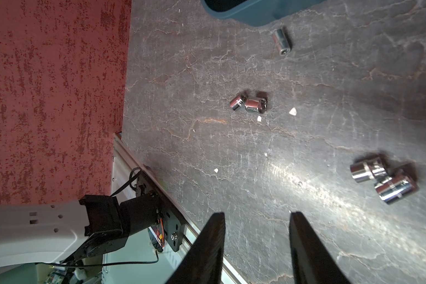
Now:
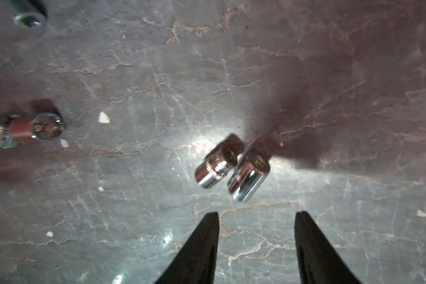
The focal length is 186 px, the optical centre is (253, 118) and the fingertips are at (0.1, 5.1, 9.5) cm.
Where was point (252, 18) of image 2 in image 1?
out of view
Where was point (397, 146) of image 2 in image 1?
out of view
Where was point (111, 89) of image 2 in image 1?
[307, 96]
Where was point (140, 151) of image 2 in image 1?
[306, 139]
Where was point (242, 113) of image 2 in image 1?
[404, 139]
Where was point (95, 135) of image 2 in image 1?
[281, 120]
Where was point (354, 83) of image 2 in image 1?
out of view
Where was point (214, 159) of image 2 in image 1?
[372, 163]
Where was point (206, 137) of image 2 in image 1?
[364, 147]
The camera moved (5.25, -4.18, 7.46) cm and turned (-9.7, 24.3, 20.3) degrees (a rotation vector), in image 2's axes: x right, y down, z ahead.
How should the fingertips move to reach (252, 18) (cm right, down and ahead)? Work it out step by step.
Same point in image 1: out of view, so can't triangulate
Estimated depth ≈ 9.8 cm
Right of the camera ≈ -0.1 cm
Down from the camera ≈ -4.9 cm
Offset = (right, down, depth) - fingertips = (-0.1, -4.9, 9.8) - (0.1, 5.1, 9.5) = (-0.2, -10.0, 0.3) cm
If I closed now, would that point be between the fingertips? no
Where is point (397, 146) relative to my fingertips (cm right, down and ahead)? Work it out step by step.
Same point in image 1: out of view, so can't triangulate
Estimated depth ≈ 10.5 cm
Right of the camera = (x - centre x) · depth / focal length = (397 - 253) · 10.5 / 186 = 8.1 cm
Down from the camera = (y - centre y) · depth / focal length = (146 - 118) · 10.5 / 186 = 1.6 cm
Offset = (right, down, depth) - fingertips = (8.1, 1.6, 10.5) - (0.1, 5.1, 9.5) = (8.0, -3.5, 1.0) cm
If I closed now, would that point be between the fingertips? no
